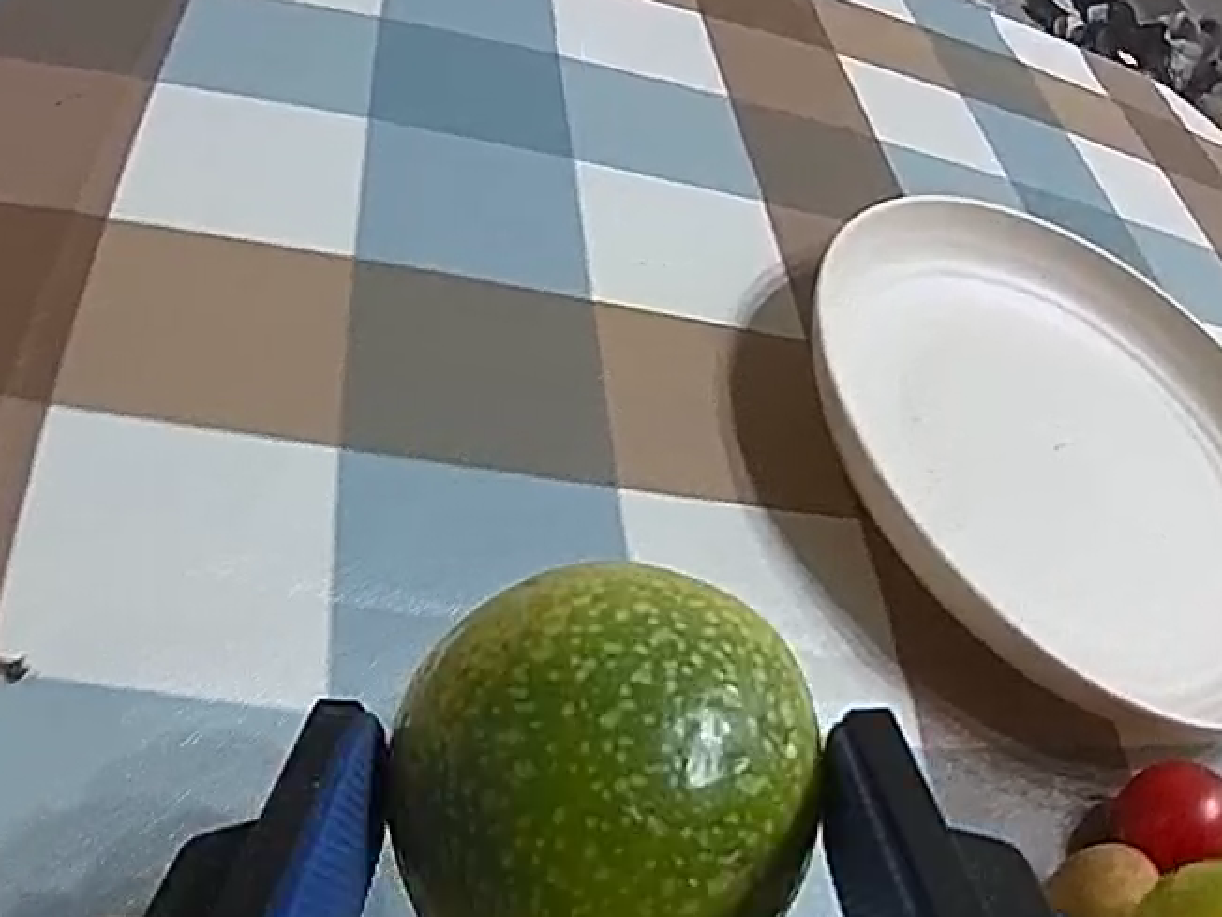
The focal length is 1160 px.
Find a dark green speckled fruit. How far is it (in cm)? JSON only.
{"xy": [608, 818], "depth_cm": 10.1}
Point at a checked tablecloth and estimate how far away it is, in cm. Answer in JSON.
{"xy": [298, 162], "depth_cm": 31.0}
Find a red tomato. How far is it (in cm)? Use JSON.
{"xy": [1179, 809], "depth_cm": 22.7}
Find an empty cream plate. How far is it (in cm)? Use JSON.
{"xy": [1067, 462], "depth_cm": 33.2}
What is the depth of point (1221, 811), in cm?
22.6
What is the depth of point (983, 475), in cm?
31.3
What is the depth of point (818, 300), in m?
0.298
